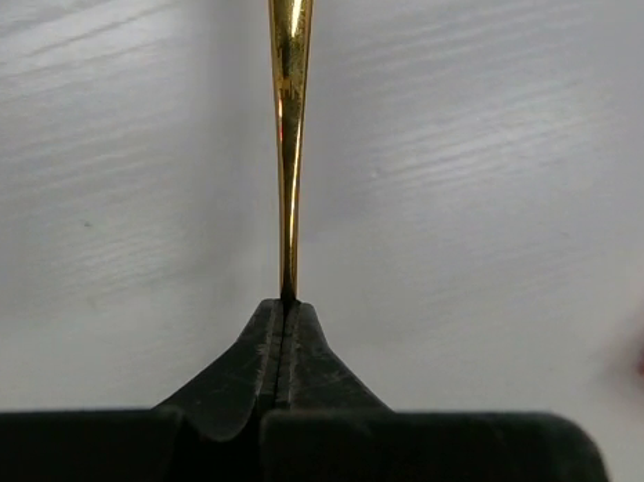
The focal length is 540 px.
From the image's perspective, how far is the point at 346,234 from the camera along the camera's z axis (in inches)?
7.07

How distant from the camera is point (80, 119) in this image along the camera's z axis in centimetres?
15.0

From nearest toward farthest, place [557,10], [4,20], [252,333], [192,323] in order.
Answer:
[252,333] → [4,20] → [557,10] → [192,323]

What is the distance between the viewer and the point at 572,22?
0.536 ft

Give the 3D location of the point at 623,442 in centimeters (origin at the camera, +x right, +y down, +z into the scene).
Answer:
(13.8, 9.2, 24.6)

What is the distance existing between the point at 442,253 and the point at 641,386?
120 millimetres

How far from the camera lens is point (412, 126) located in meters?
0.17

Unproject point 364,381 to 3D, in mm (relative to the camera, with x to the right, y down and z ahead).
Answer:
(16, 54, 207)

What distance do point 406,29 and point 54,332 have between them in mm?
146

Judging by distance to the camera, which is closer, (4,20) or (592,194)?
(4,20)

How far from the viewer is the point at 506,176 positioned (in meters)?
0.18

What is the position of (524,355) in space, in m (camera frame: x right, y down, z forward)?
(0.080, 0.046, 0.215)

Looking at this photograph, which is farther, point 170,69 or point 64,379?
point 64,379

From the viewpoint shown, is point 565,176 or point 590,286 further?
point 590,286

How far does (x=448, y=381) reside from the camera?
21.4cm

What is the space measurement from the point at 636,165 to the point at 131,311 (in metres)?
0.18

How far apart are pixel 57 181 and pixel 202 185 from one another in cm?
4.2

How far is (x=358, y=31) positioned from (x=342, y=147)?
34mm

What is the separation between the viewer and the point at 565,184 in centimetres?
18.6

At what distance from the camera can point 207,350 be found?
0.620ft

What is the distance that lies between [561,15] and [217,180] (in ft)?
0.37

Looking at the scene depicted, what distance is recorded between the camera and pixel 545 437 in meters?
0.03

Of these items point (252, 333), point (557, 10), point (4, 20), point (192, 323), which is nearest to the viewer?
point (252, 333)
